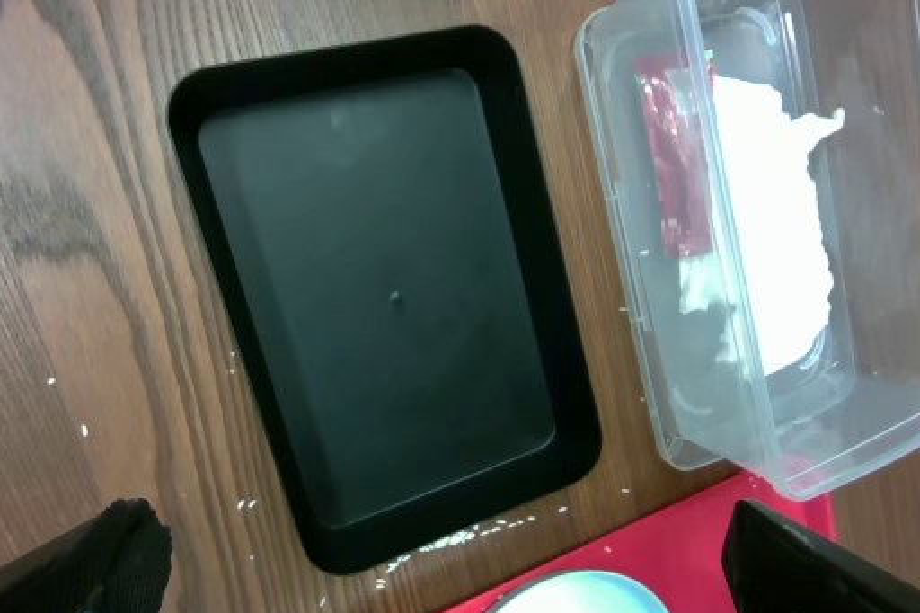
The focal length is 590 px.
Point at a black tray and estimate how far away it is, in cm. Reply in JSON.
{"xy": [356, 146], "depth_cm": 34.1}
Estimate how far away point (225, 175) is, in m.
0.320
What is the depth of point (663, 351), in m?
0.411
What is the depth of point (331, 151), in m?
0.336
